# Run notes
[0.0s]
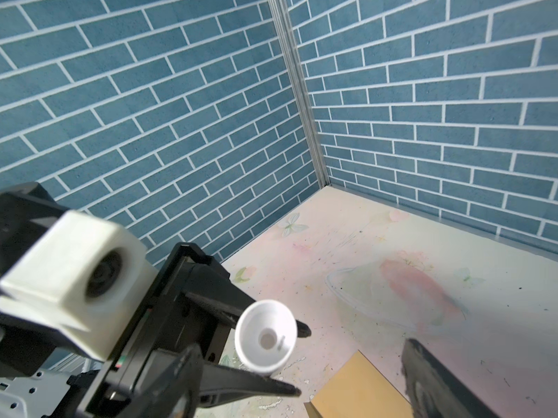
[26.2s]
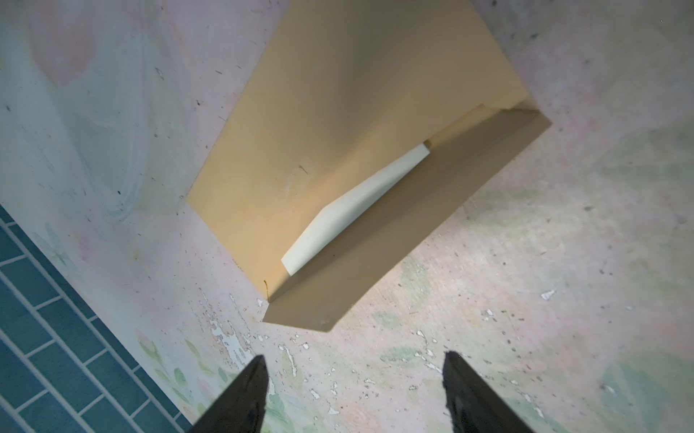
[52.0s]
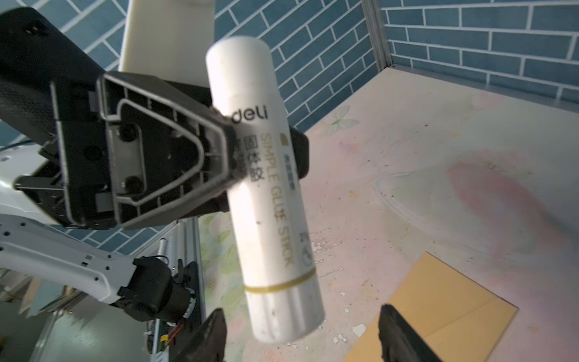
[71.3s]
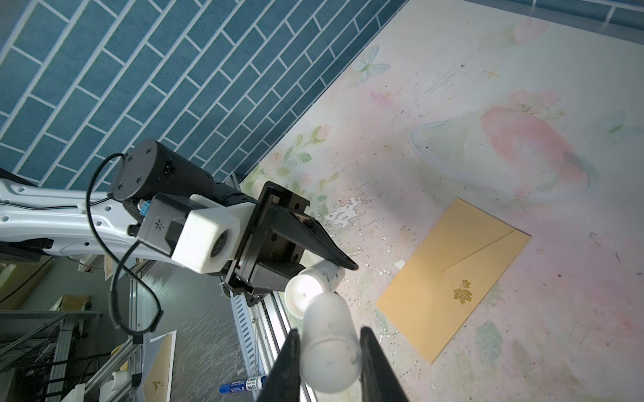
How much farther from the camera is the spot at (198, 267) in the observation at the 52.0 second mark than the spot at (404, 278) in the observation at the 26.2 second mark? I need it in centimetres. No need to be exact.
41 cm.
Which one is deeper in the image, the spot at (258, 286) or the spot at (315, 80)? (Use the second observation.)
The spot at (258, 286).
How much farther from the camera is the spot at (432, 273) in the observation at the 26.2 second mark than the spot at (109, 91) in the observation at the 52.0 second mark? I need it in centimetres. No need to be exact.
4 cm.
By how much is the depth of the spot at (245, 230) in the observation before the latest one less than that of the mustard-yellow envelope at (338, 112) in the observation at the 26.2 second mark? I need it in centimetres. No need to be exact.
6 cm.
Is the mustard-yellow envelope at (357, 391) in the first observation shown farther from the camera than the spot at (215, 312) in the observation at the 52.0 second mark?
Yes.
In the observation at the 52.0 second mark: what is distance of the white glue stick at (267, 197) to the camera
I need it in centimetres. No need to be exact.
7 cm.
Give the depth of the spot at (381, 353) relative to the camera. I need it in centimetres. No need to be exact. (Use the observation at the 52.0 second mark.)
29 cm.
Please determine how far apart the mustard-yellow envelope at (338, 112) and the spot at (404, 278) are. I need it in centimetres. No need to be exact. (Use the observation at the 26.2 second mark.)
10 cm.
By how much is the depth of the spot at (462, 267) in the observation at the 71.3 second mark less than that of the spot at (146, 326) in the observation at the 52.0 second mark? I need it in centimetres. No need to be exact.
19 cm.
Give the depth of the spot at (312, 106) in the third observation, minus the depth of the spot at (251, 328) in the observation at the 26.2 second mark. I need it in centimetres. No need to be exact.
49 cm.
